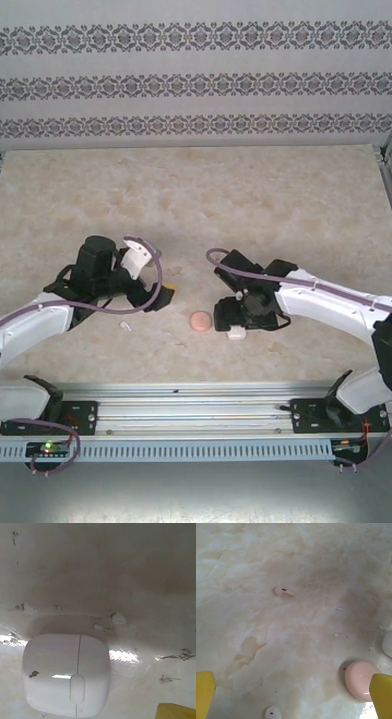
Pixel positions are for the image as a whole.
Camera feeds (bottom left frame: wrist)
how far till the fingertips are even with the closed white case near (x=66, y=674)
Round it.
Approximately 0.02m.
